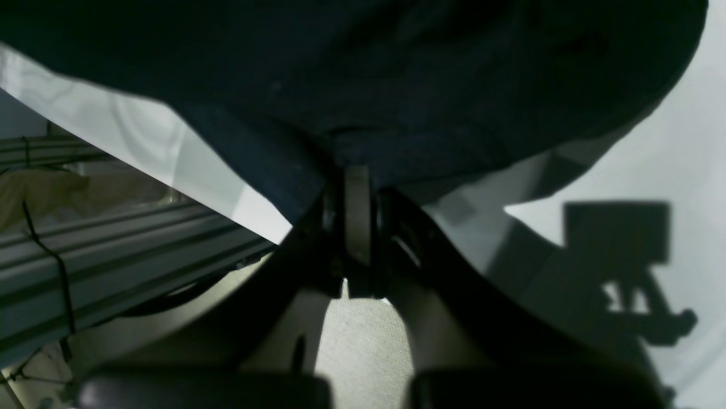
the spot at (202, 156) camera depth (inches):
11.3
distance from camera to the spot at (716, 133) (inches):
5.9
depth to the spot at (575, 172) (inches):
7.0
the spot at (77, 240) camera distance (inches):
8.6
dist the spot at (575, 172) to the spot at (648, 157) (inches):
1.3
lens-to-spot at (648, 157) distance (inches):
6.4
relative depth the spot at (35, 83) wrt the spot at (702, 388) (inches):
7.7
